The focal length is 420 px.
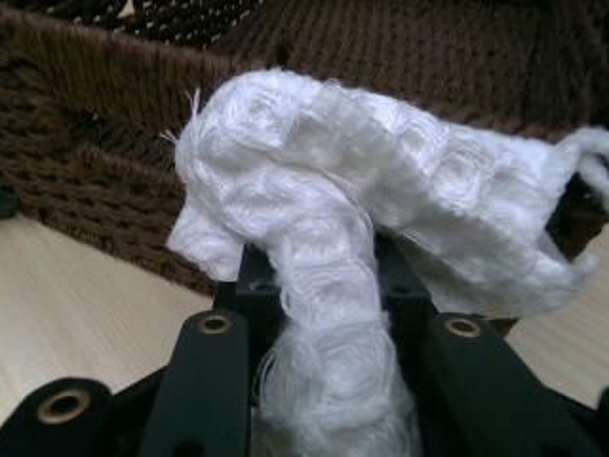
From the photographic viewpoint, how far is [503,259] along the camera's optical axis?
88mm

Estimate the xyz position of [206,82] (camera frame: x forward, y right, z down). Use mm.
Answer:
(90, -22, -32)

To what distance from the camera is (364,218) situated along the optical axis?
0.286 ft

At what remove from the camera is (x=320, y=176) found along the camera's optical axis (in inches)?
3.32

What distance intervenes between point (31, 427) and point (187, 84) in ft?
0.261

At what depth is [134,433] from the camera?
2.44 inches

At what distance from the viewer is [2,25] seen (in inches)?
4.66

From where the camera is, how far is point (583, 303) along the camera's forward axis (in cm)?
20.7

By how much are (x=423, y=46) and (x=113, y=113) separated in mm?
304

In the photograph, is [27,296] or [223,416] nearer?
[223,416]

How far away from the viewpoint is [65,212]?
0.667 ft

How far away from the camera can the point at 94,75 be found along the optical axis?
0.119m

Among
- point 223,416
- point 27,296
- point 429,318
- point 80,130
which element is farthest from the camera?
point 27,296

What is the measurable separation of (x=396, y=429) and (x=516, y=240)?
0.043 m

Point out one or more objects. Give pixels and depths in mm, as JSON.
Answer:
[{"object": "white waffle-weave cloth", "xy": [347, 204], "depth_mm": 84}]

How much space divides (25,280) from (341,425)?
20.2cm

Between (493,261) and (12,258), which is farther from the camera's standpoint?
(12,258)

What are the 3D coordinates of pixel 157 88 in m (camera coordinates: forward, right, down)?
(0.113, -0.041, -0.039)
